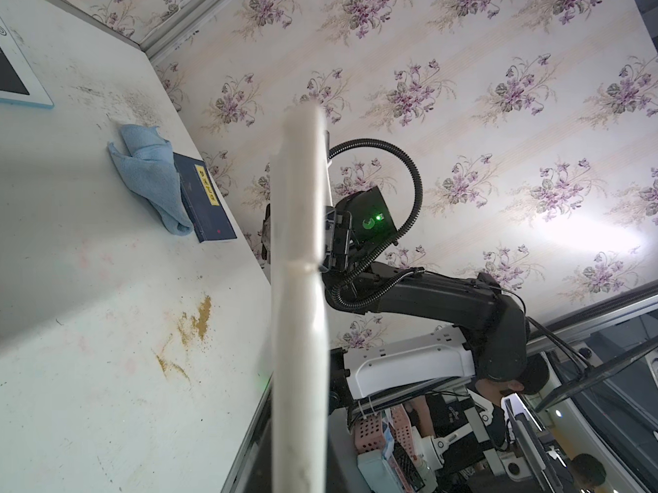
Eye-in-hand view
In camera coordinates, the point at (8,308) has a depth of 0.262 meters.
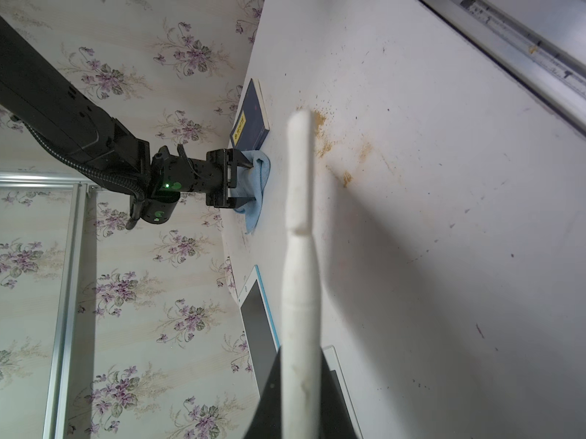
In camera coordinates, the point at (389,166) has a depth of 0.251 meters.
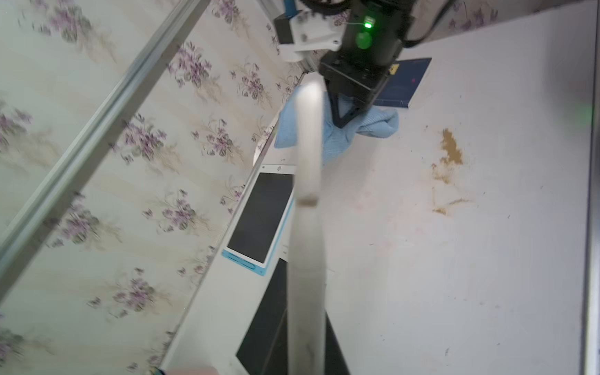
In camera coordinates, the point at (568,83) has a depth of 0.367 meters.
